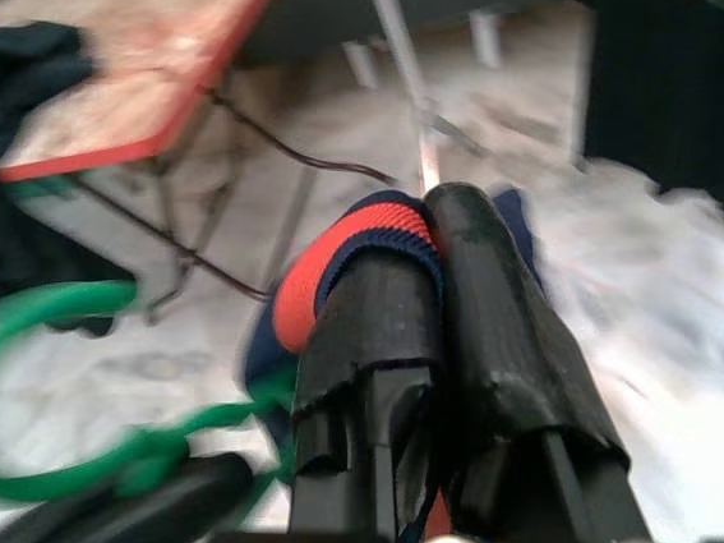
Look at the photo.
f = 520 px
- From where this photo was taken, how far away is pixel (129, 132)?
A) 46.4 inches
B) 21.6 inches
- B
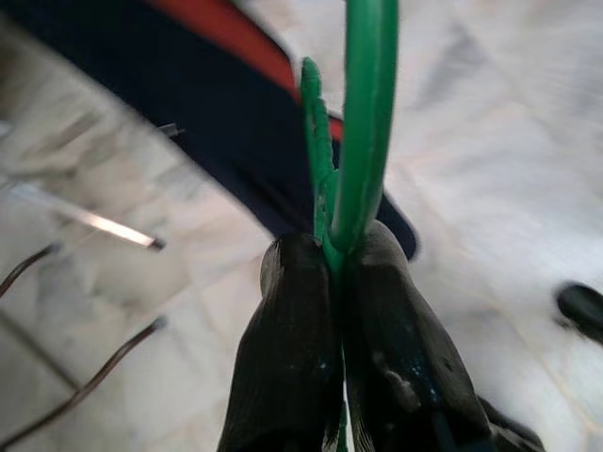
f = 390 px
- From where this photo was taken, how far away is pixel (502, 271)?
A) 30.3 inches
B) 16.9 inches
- A
